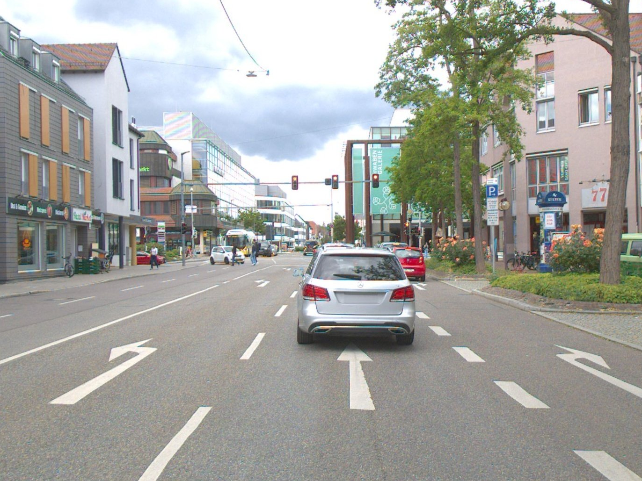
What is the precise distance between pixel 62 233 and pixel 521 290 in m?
26.1

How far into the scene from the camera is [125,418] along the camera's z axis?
678 cm

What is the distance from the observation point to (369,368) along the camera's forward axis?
9494mm

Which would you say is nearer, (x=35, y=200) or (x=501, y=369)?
(x=501, y=369)

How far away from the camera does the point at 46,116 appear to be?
1432 inches

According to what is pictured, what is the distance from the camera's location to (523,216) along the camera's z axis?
51885mm

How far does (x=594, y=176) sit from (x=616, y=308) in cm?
3273

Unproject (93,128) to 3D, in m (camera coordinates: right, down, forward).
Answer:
(-13.65, -6.46, 46.29)

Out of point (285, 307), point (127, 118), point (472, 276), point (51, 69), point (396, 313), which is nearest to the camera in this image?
point (396, 313)

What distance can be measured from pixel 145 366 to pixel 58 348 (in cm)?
232

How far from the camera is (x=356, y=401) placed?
297 inches

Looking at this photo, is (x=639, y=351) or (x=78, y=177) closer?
(x=639, y=351)

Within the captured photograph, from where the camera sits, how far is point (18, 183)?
33.2 m

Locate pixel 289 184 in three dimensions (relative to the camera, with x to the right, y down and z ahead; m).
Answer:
(-2.35, -4.05, 57.83)

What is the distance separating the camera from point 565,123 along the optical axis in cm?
4939

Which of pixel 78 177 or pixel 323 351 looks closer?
pixel 323 351

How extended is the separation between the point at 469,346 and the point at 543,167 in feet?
137

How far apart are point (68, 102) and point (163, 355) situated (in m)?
32.0

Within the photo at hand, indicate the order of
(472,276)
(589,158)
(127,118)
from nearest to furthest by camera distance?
(472,276) → (589,158) → (127,118)

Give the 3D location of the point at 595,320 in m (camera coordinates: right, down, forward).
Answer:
(5.76, 1.60, 15.59)

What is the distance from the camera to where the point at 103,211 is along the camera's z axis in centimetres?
4635

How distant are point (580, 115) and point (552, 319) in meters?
35.9

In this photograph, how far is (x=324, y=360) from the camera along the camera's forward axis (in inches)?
401
